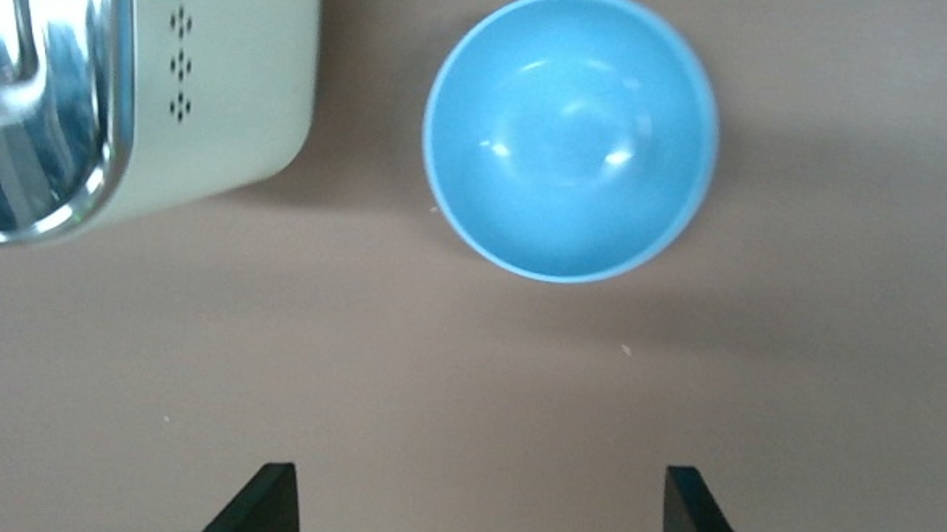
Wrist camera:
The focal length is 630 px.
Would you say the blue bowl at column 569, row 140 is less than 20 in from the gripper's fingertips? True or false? true
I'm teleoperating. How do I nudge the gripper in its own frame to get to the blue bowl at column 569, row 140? 1.4 in to the right, 4.5 in up and 6.9 in forward
